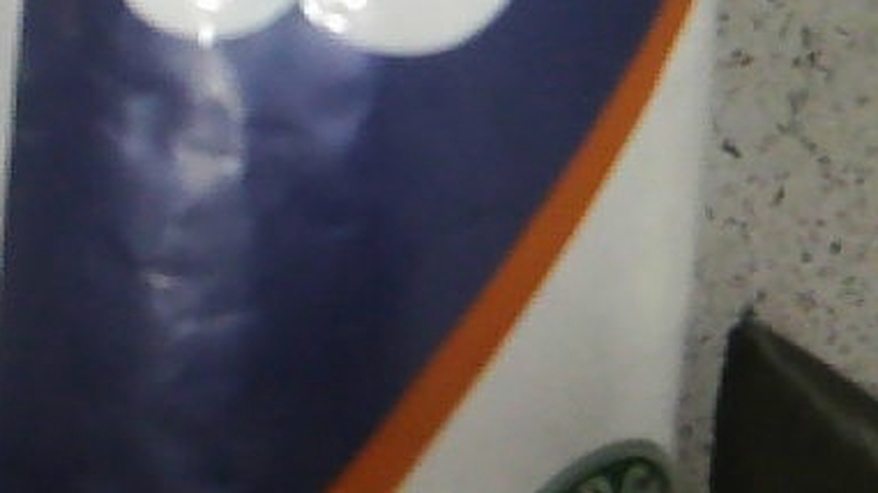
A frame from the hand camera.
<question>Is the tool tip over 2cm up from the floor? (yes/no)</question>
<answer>Yes.</answer>
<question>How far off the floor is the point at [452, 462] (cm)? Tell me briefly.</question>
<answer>It's 7.7cm up.</answer>
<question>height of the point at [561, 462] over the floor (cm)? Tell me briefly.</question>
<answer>It's 7.6cm up.</answer>
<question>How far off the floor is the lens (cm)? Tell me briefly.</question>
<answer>The camera is at 14.6cm.</answer>
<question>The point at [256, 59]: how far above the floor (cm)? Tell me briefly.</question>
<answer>It's 7.7cm up.</answer>
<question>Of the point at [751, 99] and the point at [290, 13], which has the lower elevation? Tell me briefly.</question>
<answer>The point at [751, 99] is lower.</answer>
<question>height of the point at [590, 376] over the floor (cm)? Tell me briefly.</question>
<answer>Its height is 7.6cm.</answer>
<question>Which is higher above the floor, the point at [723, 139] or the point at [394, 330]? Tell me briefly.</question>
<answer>The point at [394, 330] is higher.</answer>
